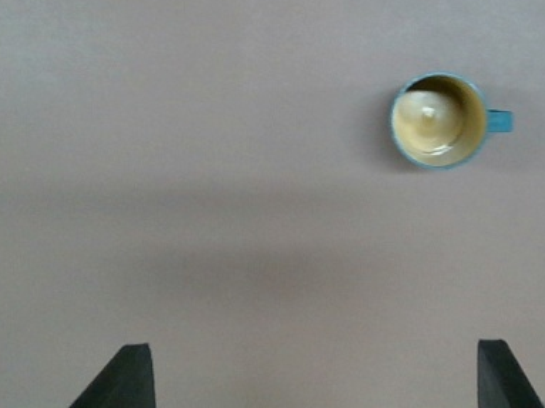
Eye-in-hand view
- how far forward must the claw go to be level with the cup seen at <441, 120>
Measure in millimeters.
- approx. 390 mm
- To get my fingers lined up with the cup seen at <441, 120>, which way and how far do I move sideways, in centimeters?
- 10.3 cm to the right
